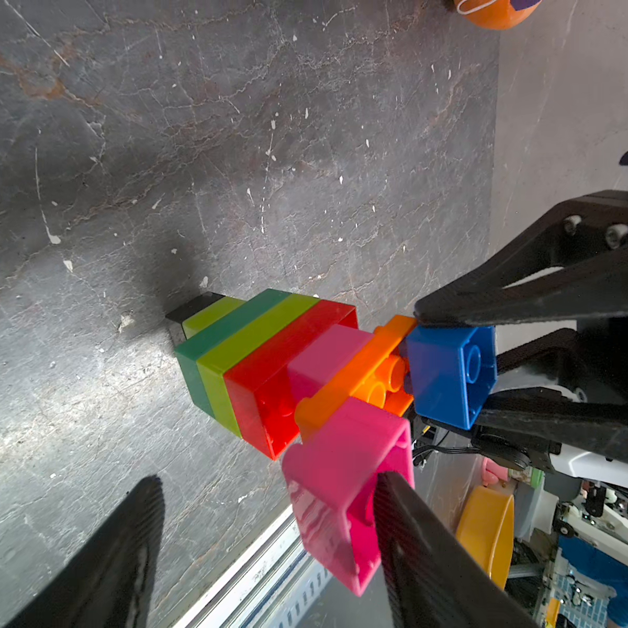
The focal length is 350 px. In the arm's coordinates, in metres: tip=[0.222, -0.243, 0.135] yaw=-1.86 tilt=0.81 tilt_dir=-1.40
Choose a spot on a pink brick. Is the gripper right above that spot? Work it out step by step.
Pink brick: pixel (338, 467)
Going straight down, the gripper lands at: (269, 499)
Gap right in the picture ~ 0.006 m
Gap up in the picture ~ 0.014 m
Picture right, in the arm's axes = (cos(yaw), sin(yaw)) = (cos(-1.86), sin(-1.86)) = (-0.285, -0.958)
Picture up, in the arm's axes = (-sin(yaw), cos(yaw)) = (0.958, -0.285)
Move = gap right * picture right + gap up * picture up = 0.006 * (-0.285, -0.958) + 0.014 * (0.958, -0.285) = (0.012, -0.010) m
New position = tip + move = (0.222, -0.243) + (0.012, -0.010) = (0.234, -0.253) m
Length of the move = sqrt(0.012**2 + (-0.010)**2) = 0.016 m
Lined up (within 0.02 m)? 0.016 < 0.02, so yes
